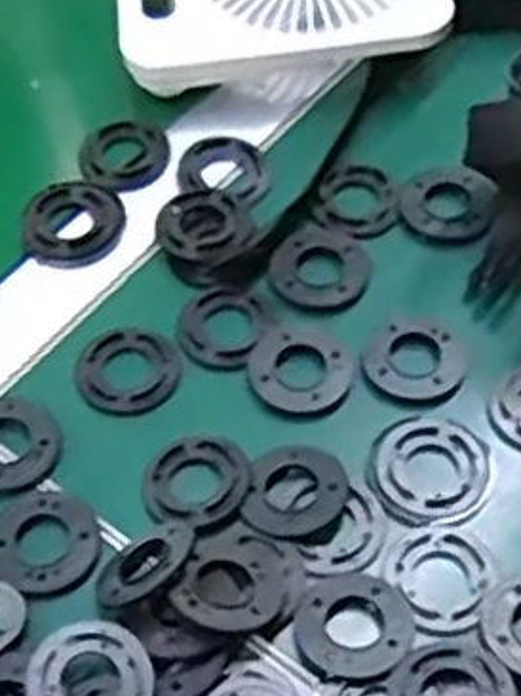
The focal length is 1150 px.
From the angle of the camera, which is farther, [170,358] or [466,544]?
[170,358]

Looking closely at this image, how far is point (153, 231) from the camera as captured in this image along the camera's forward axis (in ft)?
1.767

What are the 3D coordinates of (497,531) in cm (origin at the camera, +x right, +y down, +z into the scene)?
(9.4, 7.3, 45.1)

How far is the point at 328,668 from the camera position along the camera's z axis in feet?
1.350

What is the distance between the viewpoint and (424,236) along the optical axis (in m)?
0.540

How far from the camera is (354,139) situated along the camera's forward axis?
57.3 cm

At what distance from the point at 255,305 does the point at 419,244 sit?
0.272 ft

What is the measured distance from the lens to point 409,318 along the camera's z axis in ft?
1.672

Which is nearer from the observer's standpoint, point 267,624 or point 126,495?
point 267,624

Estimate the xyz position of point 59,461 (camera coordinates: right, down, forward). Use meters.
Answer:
(-0.083, 0.047, 0.475)

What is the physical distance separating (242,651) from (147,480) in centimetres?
8.4

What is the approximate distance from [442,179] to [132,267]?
0.153 metres

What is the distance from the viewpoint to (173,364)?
50.2 centimetres

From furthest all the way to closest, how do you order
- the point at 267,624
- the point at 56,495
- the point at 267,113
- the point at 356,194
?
1. the point at 267,113
2. the point at 356,194
3. the point at 56,495
4. the point at 267,624

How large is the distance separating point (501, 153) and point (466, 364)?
88 mm

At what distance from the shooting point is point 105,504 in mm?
464

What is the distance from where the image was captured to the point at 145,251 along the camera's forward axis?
1.754 ft

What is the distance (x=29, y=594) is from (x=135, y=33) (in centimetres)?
29.0

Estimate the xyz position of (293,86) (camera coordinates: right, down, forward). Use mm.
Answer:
(17, -133, 608)

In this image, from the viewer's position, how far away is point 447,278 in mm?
525

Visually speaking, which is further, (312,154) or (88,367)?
(312,154)

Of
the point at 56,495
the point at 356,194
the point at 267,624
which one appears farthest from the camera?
the point at 356,194

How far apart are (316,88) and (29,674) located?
339 millimetres
